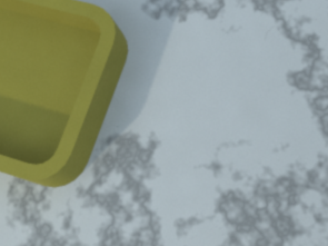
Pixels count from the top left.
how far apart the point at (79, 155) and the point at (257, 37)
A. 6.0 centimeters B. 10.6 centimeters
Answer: B
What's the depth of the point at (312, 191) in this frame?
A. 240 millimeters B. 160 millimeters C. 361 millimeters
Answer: A
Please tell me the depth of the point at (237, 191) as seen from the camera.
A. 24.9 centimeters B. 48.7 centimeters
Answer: A
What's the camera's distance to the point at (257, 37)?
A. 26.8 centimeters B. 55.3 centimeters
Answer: A
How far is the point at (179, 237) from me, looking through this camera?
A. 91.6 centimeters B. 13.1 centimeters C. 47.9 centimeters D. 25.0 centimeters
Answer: D
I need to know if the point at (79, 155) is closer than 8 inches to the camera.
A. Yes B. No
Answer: B
